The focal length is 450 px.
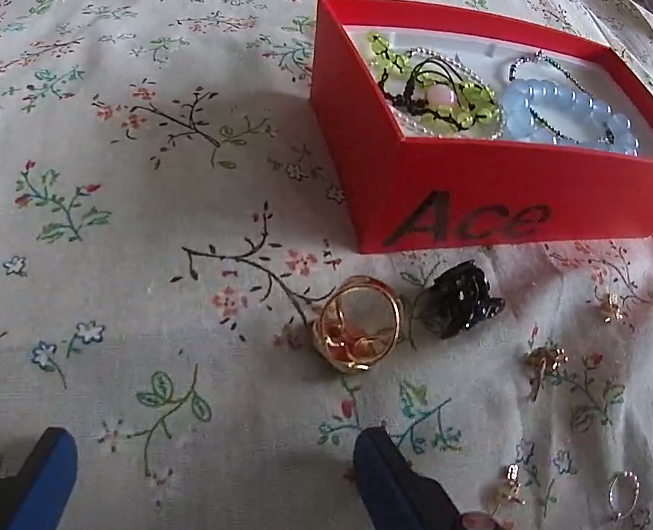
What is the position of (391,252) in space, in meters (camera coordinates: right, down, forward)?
(0.024, -0.005, 0.164)

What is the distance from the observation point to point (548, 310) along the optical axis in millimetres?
161

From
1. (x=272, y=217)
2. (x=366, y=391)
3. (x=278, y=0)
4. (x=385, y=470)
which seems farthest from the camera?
(x=278, y=0)

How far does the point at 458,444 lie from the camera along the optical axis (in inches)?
5.05

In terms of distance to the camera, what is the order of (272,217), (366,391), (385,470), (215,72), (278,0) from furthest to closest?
1. (278,0)
2. (215,72)
3. (272,217)
4. (366,391)
5. (385,470)

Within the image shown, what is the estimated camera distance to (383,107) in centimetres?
12.5

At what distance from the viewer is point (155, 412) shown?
0.11 m

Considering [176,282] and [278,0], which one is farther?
[278,0]

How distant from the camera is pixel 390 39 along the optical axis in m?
0.18

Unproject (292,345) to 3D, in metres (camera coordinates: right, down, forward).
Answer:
(-0.010, 0.024, 0.135)

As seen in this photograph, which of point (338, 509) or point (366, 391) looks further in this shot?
point (366, 391)

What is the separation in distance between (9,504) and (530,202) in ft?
0.59

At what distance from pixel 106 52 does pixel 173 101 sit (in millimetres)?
66

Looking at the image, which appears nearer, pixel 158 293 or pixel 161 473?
pixel 161 473

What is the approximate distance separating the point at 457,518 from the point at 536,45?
0.22 meters

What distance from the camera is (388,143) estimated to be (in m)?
0.13

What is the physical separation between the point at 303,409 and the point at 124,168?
0.372ft

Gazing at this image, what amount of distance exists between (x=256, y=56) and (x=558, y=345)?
7.55 inches

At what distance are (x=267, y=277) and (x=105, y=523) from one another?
0.09m

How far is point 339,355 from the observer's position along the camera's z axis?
0.13m

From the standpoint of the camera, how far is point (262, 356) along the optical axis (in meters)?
0.13

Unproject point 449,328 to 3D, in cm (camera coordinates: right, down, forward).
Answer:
(4.2, 2.0, 14.6)

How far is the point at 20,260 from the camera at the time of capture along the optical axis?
0.13m
